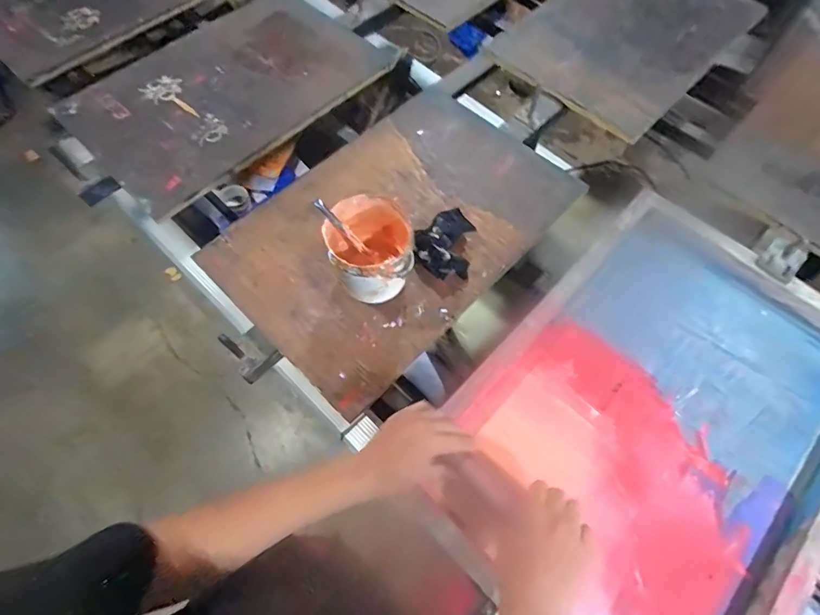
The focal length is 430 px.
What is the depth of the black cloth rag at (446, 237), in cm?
71.6
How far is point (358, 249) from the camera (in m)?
0.601
